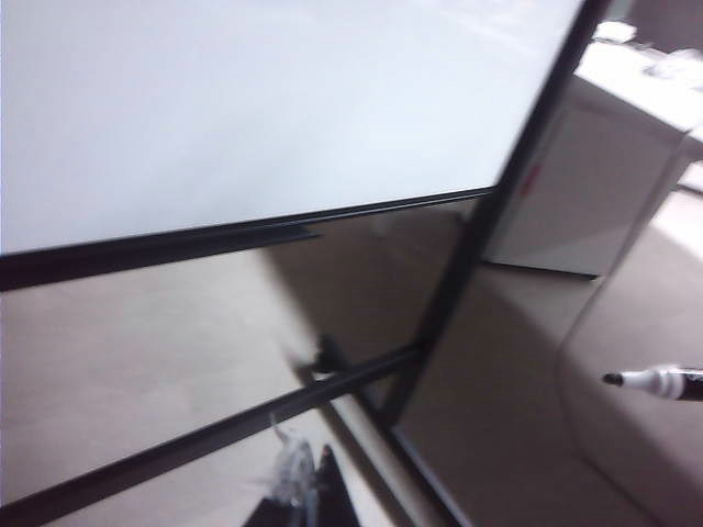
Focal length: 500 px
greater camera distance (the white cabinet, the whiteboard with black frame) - The white cabinet
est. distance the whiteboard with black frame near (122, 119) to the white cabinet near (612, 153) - 59.3 inches
